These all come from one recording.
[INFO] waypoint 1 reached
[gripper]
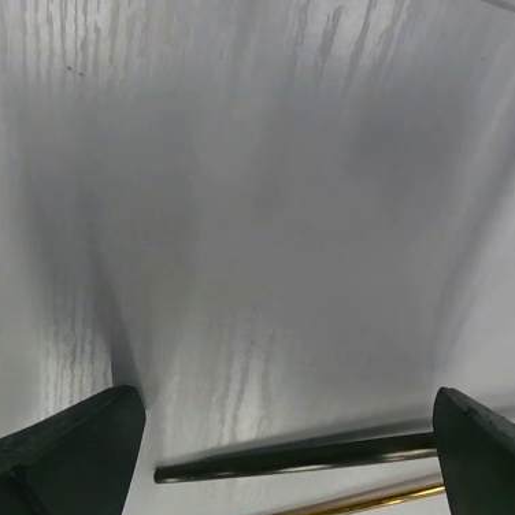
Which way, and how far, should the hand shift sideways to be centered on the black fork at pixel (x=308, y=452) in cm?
0.7cm right
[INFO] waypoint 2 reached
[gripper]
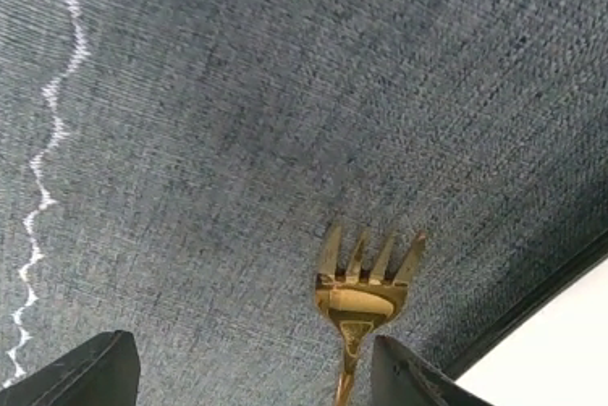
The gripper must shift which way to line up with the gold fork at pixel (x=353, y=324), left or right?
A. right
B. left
A. right
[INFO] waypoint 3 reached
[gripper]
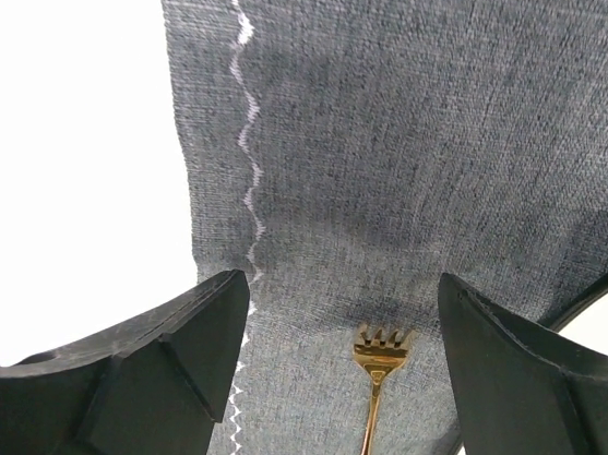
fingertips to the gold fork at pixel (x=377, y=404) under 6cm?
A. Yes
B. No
B. No
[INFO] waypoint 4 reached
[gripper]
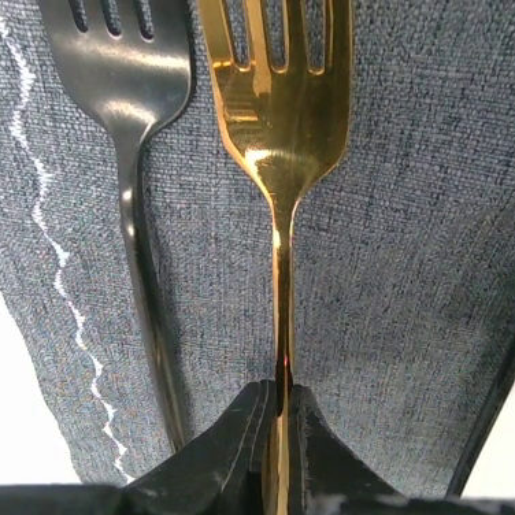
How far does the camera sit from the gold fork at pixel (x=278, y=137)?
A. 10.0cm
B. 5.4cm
A. 10.0cm
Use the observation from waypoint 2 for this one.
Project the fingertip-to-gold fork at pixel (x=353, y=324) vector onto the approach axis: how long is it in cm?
1.7cm
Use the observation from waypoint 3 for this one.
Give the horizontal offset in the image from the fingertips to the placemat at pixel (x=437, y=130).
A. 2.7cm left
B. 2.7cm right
B. 2.7cm right
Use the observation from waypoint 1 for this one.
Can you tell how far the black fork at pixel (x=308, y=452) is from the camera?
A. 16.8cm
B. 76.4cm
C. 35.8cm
A. 16.8cm
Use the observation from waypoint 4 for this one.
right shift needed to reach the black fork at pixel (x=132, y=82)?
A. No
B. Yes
A. No
